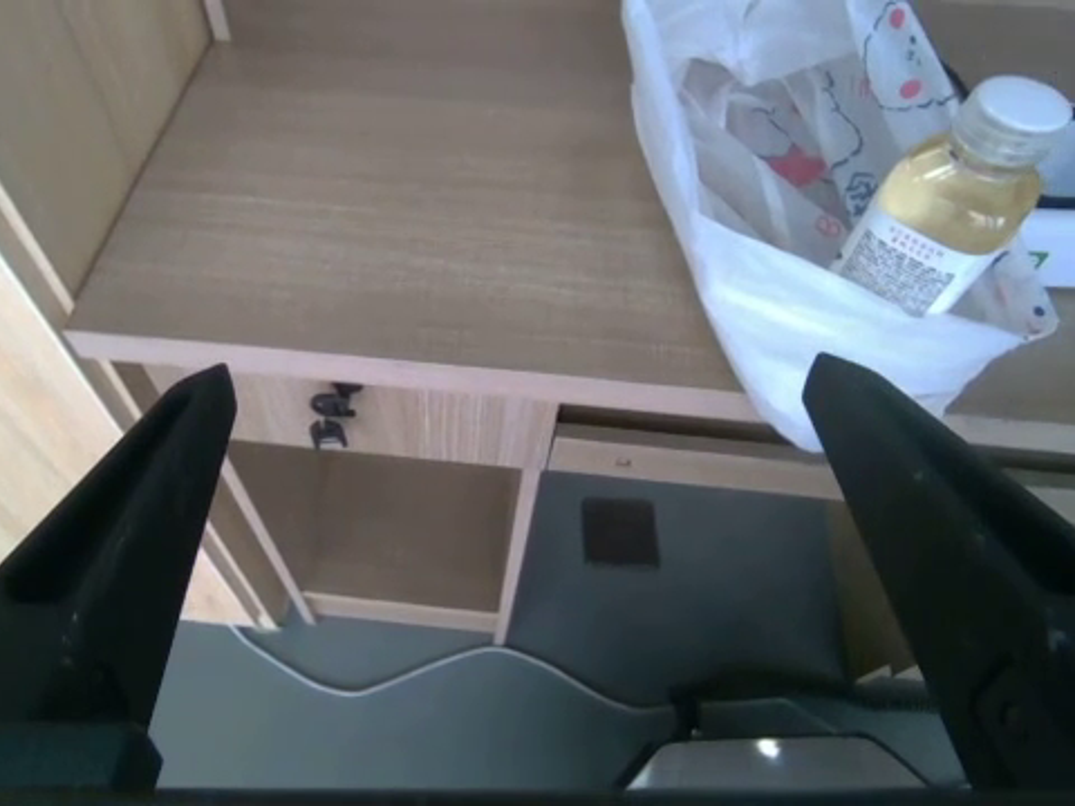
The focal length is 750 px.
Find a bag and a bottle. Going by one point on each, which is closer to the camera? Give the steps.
Bag: pixel (793, 90), depth ≈ 54.5 cm
Bottle: pixel (957, 193), depth ≈ 32.5 cm
Comparison: 32.5 < 54.5
Answer: bottle
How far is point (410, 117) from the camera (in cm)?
57.1
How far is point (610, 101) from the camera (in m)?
0.586
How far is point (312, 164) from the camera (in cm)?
53.8
